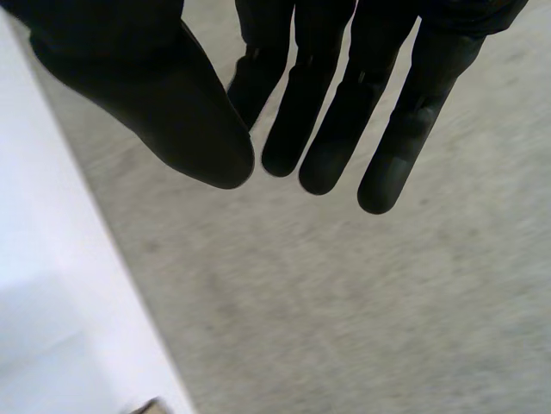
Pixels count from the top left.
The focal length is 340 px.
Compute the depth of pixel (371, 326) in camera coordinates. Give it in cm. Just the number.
65.9

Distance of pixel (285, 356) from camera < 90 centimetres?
Yep

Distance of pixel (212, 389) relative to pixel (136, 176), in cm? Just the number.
46.5

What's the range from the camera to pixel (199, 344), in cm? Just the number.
69.4

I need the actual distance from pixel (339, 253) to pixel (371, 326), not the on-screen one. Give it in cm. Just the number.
15.6

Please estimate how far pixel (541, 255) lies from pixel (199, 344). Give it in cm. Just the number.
68.2

